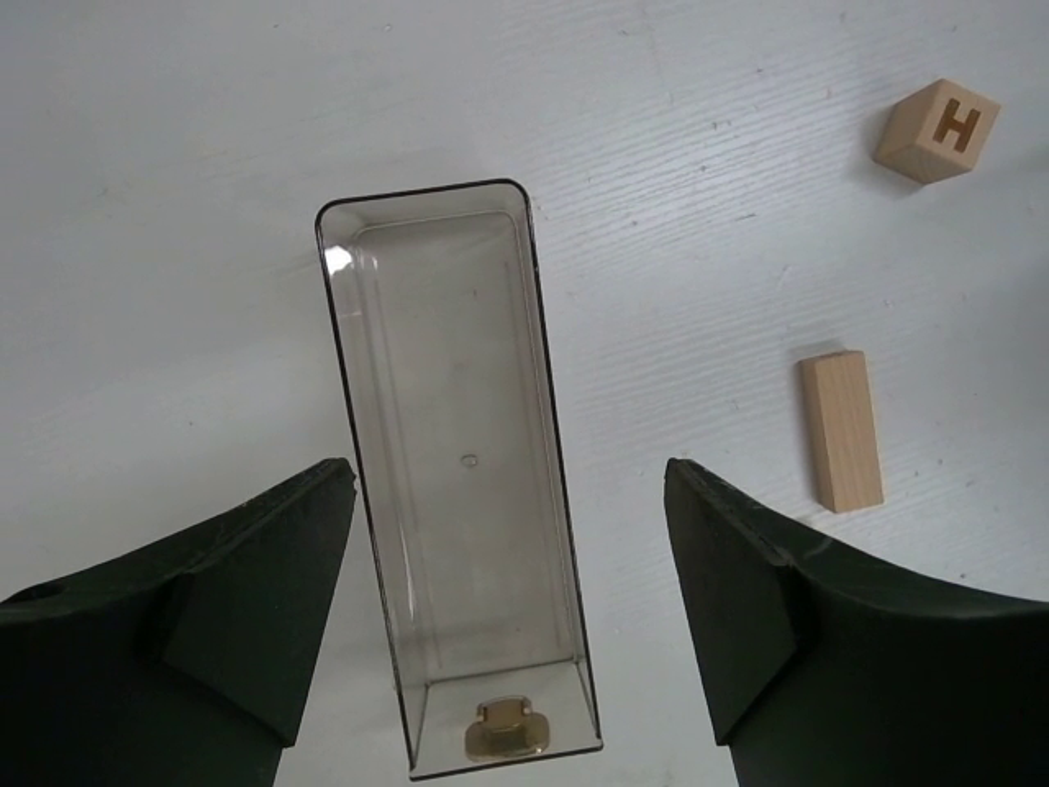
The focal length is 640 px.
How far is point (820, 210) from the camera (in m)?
0.30
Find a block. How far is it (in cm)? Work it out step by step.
Location: (938, 130)
Edge pixels: (892, 111), (978, 152)
Apparent size = √((978 - 892)² + (152 - 111)²) = 95 px
Physical size ≈ 4.1 cm
Distance from the camera = focal length · physical size / apparent size = 640 · 4.1 / 95 = 27.6 cm
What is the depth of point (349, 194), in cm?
28.5
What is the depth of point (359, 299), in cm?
29.2
